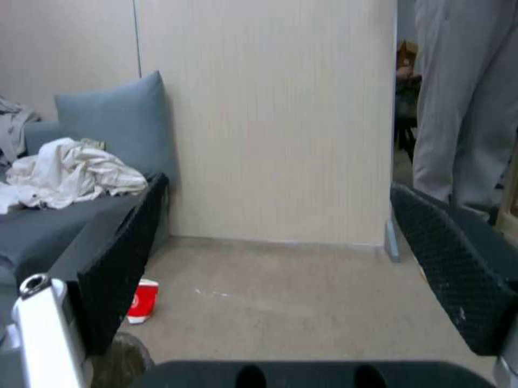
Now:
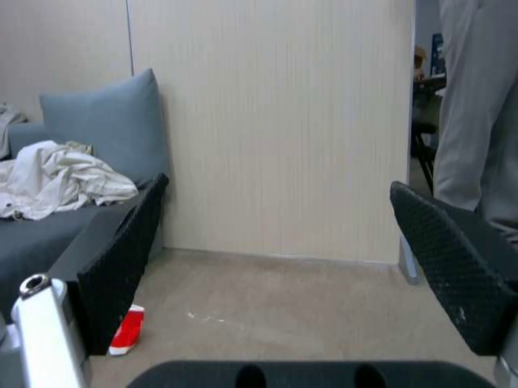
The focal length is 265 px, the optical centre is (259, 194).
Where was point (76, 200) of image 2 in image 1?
[92, 191]
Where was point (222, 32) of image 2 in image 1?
[223, 36]
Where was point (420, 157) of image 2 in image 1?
[409, 149]
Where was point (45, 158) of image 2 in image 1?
[64, 154]
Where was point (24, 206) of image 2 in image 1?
[47, 197]
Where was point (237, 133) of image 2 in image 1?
[237, 129]
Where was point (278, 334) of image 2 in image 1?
[275, 305]
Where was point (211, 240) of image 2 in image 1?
[214, 227]
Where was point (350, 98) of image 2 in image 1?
[340, 96]
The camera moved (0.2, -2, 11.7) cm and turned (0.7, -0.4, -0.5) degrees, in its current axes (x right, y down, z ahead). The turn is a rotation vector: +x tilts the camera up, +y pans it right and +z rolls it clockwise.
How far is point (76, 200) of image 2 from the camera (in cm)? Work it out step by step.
Same point in image 1: (92, 191)
Lens distortion: small
Corrected for the turn = (92, 191) rotated by (-0.7, 0.4, 0.5) degrees = (95, 193)
Parallax in x = 95 - 76 = 19 px
Pixels from centre = 95 - 259 = -164 px
Depth = (focal length * move right - pixels from centre * move ahead) / parallax = (265 * 0.2 - (-164) * 11.7) / 19 = (53 - (-1918.8)) / 19 = 1971.8 / 19 = 103.8 cm
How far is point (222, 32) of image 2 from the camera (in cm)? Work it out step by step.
Same point in image 1: (223, 36)
Lens distortion: small, but non-square pixels can throw off triangulation
Estimated depth: about 114.8 cm
